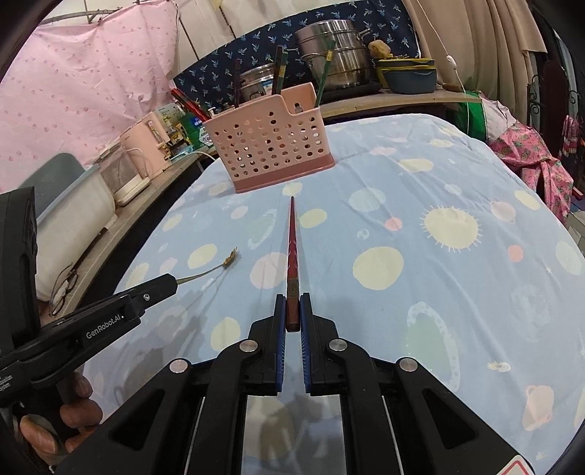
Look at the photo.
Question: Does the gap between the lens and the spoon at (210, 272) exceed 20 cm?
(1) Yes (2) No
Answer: (1) Yes

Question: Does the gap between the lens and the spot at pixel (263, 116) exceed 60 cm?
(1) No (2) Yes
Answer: (1) No

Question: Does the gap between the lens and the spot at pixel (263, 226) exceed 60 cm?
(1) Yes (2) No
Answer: (2) No

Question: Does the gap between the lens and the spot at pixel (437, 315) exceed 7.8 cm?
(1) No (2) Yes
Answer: (2) Yes

